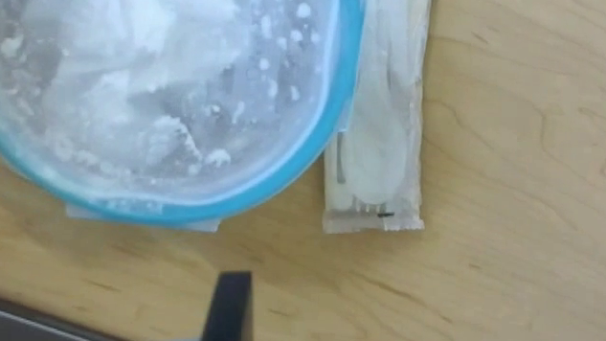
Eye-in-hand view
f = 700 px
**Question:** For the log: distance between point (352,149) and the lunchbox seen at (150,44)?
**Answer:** Roughly 12.2 cm.

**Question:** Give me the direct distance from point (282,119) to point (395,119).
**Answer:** Roughly 8.3 cm.

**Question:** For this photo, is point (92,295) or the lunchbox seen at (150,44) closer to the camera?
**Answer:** The lunchbox seen at (150,44).

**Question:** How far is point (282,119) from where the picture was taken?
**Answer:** Roughly 29.0 cm.

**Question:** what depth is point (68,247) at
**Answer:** Roughly 38.5 cm.

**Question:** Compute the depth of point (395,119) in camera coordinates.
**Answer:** Roughly 35.3 cm.

